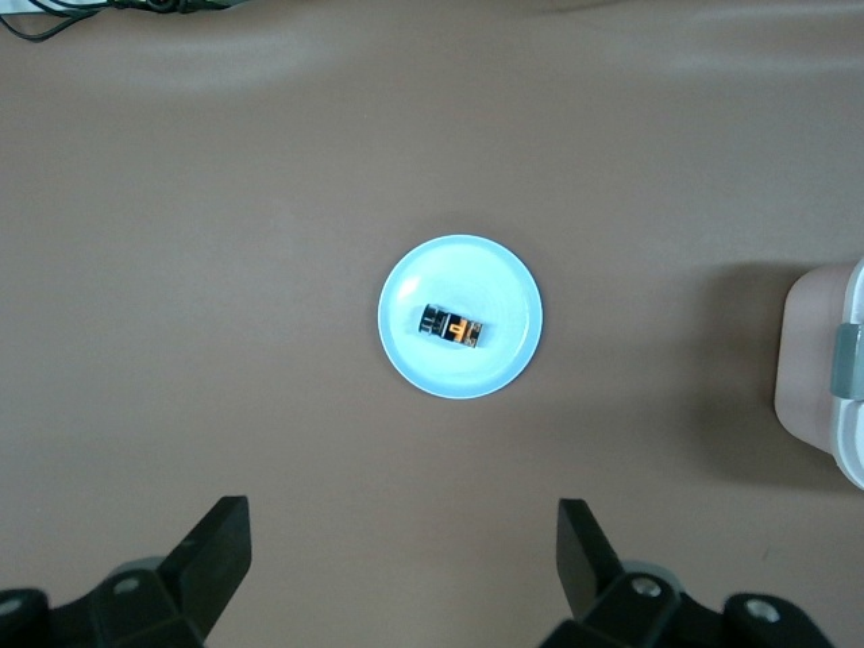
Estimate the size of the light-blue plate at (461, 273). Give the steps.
Real span ~ 18.6 cm
Edge pixels: (378, 317), (542, 317)
Span in the image = 542 - 378 = 164 px
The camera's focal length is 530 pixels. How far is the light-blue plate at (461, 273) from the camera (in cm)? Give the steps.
Depth = focal length * real span / span in the image = 530 * 18.6 / 164 = 60.1 cm
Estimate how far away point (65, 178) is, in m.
0.621
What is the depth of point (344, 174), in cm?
60.8
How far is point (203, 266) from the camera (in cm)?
61.9
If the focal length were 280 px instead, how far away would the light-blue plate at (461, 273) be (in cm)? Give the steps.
Depth = focal length * real span / span in the image = 280 * 18.6 / 164 = 31.8 cm
